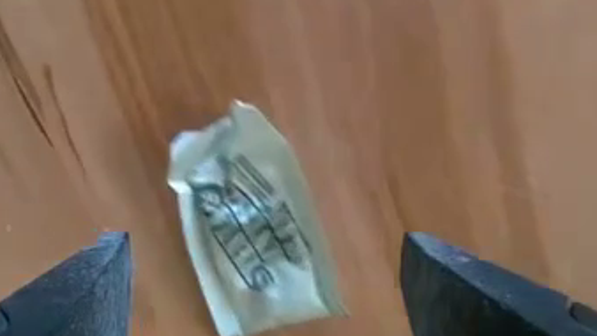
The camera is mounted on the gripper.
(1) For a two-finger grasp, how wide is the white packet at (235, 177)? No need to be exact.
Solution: Somewhere near 3 cm.
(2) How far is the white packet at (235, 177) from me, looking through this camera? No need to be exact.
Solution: 13 cm from the camera.
